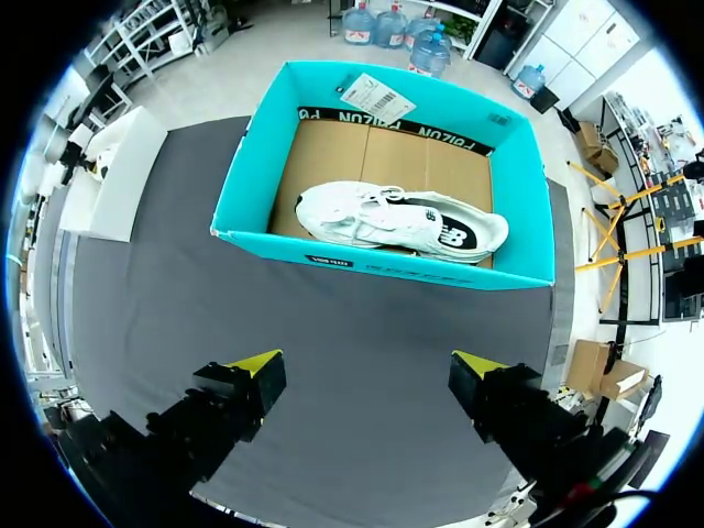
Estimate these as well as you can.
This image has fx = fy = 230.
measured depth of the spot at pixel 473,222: 31.5 cm
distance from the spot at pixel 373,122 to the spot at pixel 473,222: 25.9 cm
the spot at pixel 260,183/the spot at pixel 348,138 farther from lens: The spot at pixel 348,138
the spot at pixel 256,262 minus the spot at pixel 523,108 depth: -11.8 cm
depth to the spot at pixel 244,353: 32.7 cm
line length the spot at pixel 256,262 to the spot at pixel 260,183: 13.0 cm
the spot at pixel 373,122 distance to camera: 37.0 cm
